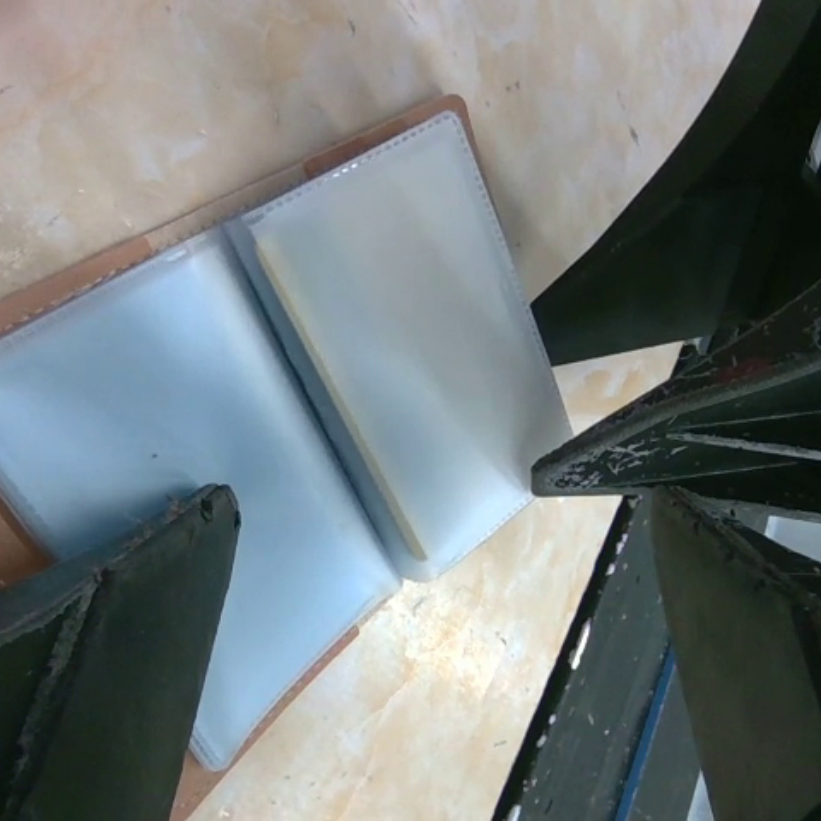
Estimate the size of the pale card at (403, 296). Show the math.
Physical size ≈ 9.5 cm
Endpoints: (338, 166), (513, 513)
Size in pixels = √((513 - 338)² + (513 - 166)²) = 389 px
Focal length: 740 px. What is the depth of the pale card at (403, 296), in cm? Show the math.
Depth = focal length · physical size / size in pixels = 740 · 9.5 / 389 = 18.1 cm
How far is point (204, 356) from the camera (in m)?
0.149
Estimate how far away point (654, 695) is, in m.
0.295
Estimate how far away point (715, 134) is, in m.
0.174
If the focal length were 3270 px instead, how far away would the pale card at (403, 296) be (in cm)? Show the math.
Depth = focal length · physical size / size in pixels = 3270 · 9.5 / 389 = 79.9 cm
